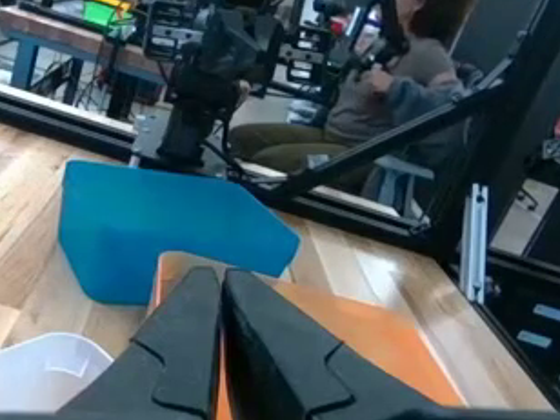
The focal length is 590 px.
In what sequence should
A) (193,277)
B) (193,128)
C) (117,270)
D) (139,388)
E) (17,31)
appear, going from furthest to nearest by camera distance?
(17,31), (193,128), (117,270), (193,277), (139,388)

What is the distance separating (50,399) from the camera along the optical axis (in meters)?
0.27

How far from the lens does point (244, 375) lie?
85 mm

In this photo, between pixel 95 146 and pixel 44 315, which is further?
pixel 95 146

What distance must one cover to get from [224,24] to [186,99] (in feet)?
0.58

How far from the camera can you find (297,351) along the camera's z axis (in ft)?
0.24

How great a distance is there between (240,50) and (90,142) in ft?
0.91

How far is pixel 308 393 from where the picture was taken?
65mm

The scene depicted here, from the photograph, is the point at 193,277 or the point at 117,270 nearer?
the point at 193,277

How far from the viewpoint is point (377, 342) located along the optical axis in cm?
44.1

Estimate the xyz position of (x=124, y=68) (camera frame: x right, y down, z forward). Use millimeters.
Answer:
(-474, -433, 1738)

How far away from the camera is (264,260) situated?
0.50 m

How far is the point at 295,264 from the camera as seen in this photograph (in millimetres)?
642

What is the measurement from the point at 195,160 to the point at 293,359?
27.13 inches

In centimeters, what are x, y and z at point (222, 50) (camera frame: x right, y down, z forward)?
(-5.7, -15.8, 57.7)

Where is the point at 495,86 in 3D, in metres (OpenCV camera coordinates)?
(0.254, -0.150, 0.763)

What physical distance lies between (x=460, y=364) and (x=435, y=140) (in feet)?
1.30

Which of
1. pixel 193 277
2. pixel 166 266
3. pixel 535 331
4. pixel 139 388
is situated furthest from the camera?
pixel 535 331

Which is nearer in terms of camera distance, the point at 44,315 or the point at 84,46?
the point at 44,315

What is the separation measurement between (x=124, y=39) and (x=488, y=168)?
131.2 cm

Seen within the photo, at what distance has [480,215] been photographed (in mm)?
794

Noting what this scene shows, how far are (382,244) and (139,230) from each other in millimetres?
461

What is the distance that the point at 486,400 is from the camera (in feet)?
1.74
